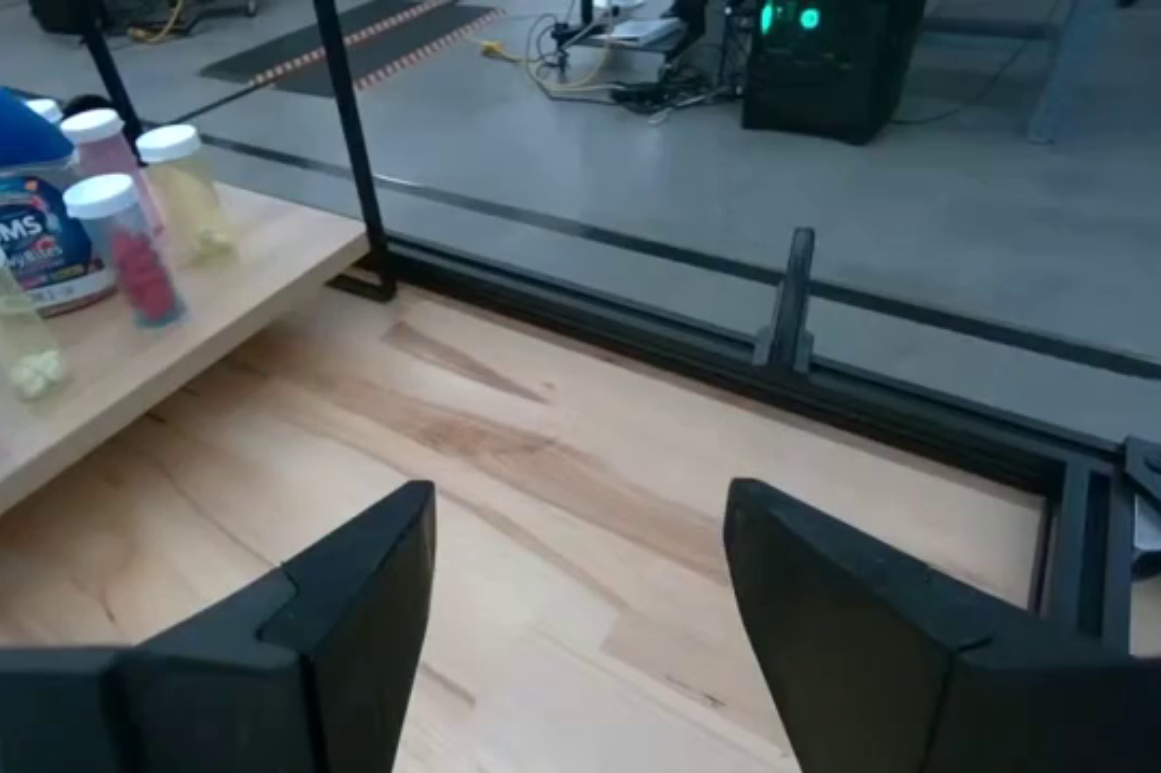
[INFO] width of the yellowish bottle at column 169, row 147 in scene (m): 0.025
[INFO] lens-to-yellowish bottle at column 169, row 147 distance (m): 0.315
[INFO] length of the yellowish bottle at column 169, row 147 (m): 0.063
